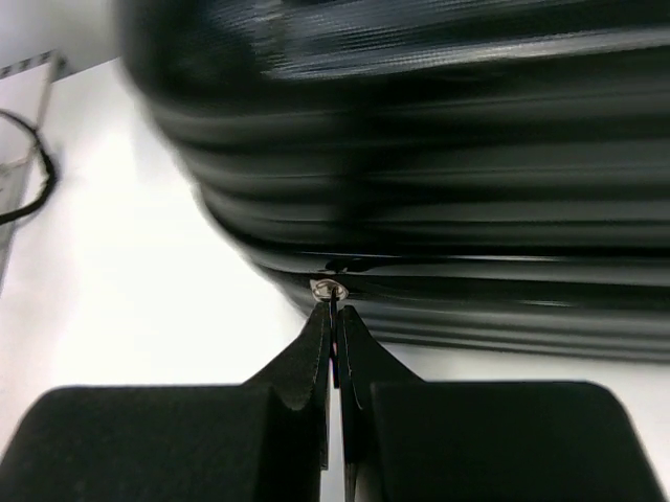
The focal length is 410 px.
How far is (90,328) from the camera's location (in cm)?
31.2

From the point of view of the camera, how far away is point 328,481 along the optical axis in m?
0.22

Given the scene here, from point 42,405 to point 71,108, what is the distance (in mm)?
579

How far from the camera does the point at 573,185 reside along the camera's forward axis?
110mm

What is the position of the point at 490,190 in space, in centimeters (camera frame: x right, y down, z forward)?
(4.2, -1.9, 11.8)

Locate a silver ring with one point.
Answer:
[330,290]

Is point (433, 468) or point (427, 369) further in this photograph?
point (427, 369)

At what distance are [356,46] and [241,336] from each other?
8.76 inches

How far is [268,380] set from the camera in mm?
82

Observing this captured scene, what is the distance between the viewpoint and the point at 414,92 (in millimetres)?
97

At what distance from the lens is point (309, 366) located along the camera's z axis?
9.0cm

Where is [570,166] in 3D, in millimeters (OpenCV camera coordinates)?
(58, -23, 105)

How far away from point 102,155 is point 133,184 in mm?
73

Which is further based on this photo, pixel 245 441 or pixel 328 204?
pixel 328 204

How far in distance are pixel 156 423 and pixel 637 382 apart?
0.26 m

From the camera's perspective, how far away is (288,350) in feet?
0.33

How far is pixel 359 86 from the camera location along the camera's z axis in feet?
0.33

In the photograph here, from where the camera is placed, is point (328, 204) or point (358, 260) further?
point (358, 260)
